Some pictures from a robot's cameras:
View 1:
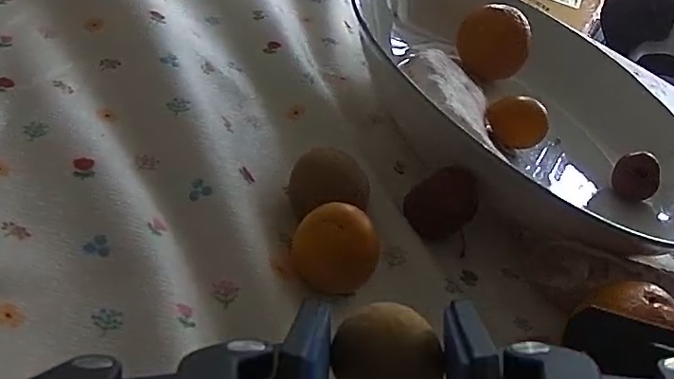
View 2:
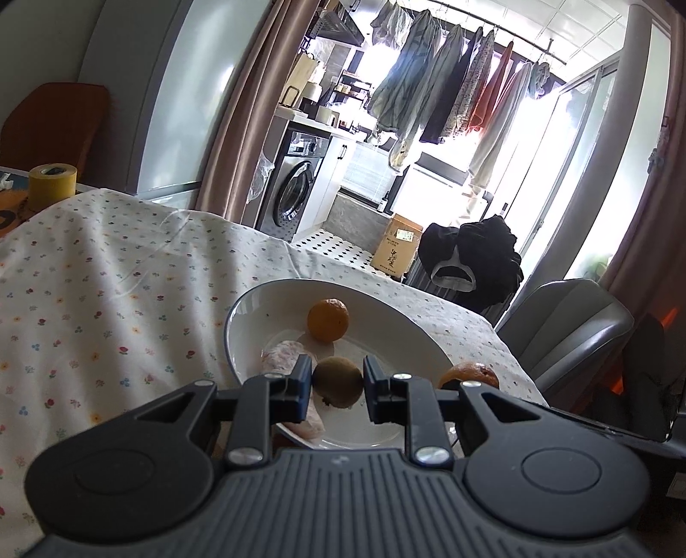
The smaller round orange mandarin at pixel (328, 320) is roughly 4.1 centimeters across.
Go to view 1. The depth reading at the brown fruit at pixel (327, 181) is 21.3 centimeters.
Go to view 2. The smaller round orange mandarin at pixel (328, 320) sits 28.2 centimeters from the camera.
